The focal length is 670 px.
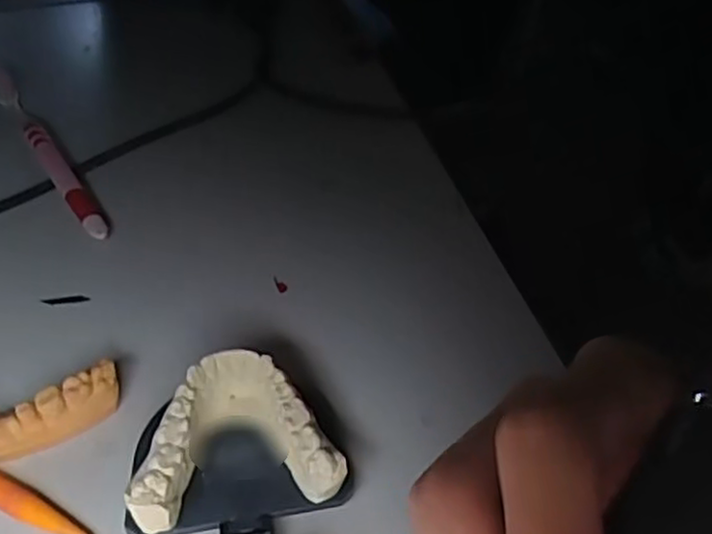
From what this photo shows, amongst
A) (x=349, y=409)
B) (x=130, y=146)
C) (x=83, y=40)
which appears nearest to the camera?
(x=349, y=409)

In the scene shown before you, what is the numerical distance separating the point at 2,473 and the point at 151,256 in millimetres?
113

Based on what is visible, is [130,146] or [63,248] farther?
[130,146]

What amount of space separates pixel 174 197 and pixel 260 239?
53mm

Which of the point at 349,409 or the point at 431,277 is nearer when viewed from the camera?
the point at 349,409

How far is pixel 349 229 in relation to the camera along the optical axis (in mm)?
349

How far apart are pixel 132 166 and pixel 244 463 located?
19.4 centimetres

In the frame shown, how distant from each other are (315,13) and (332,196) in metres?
0.205

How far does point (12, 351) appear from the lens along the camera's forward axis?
285mm

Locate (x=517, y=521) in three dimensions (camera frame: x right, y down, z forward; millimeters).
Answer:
(30, 47, 122)

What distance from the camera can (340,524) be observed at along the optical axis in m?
0.230

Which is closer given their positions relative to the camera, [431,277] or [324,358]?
[324,358]

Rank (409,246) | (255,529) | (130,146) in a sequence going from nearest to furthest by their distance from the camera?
(255,529) → (409,246) → (130,146)

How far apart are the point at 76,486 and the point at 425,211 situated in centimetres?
20.3

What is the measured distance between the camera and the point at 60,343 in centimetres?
28.7

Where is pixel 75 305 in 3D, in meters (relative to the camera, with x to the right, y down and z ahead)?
(-0.122, 0.017, 0.302)

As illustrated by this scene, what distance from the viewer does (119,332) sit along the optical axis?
0.947 feet

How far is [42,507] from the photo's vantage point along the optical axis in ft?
0.765

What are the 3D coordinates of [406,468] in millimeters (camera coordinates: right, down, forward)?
(18, 73, 245)

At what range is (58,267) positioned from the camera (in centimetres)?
31.5

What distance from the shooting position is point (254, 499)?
0.737 feet

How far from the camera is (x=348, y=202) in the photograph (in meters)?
0.364
